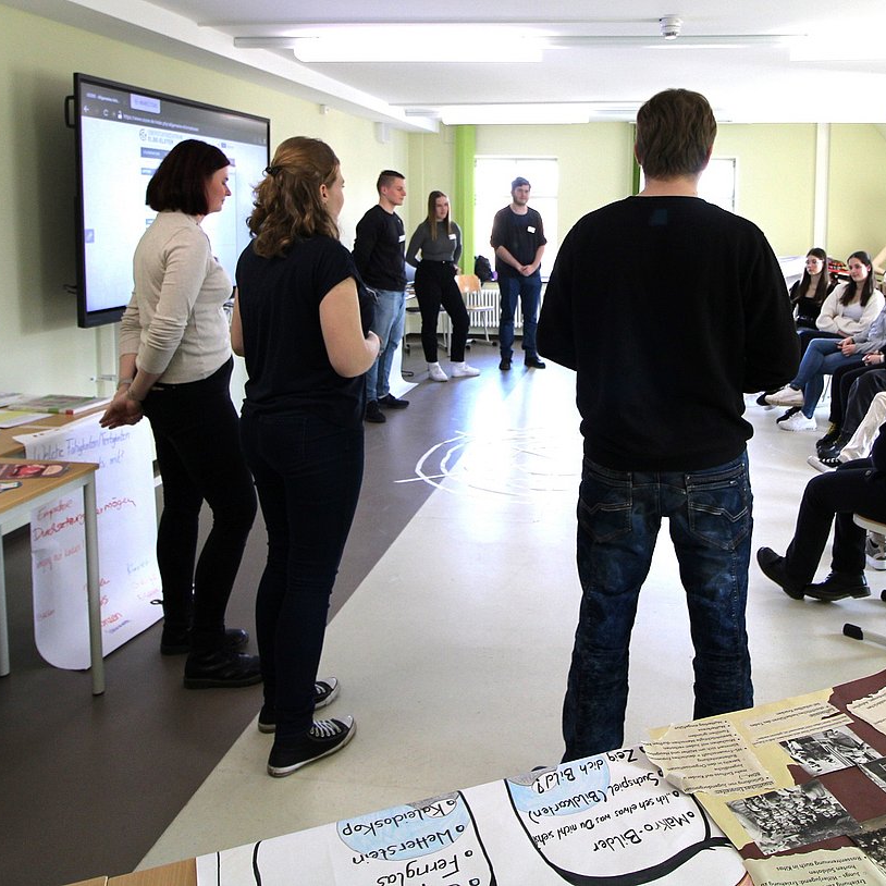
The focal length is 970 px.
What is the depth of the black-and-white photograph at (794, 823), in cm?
103.3
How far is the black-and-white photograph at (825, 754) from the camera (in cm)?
115.6
